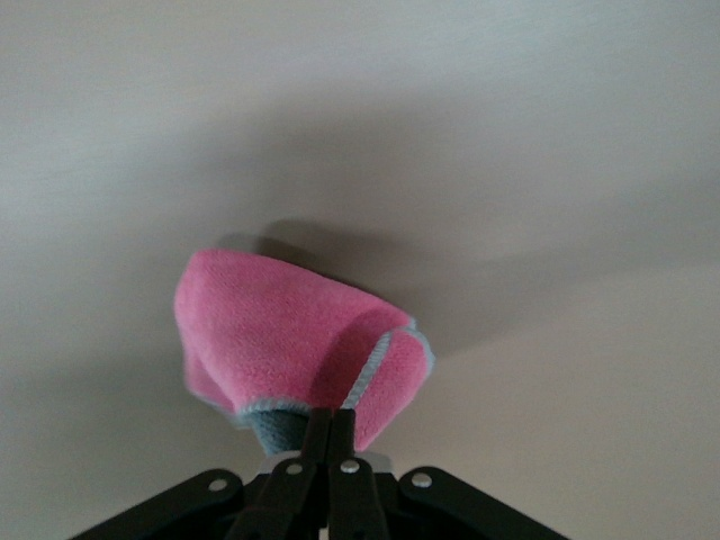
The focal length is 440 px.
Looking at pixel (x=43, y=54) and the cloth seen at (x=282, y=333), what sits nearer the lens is the cloth seen at (x=282, y=333).
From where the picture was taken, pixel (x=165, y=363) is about 11.9 in away.
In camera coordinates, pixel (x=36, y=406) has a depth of 13.0 in.
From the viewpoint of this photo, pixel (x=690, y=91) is 8.1 in away.
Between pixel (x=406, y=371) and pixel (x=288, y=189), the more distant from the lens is pixel (x=288, y=189).
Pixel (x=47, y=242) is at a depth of 10.7 in.
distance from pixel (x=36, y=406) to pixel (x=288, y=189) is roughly 10.6 in
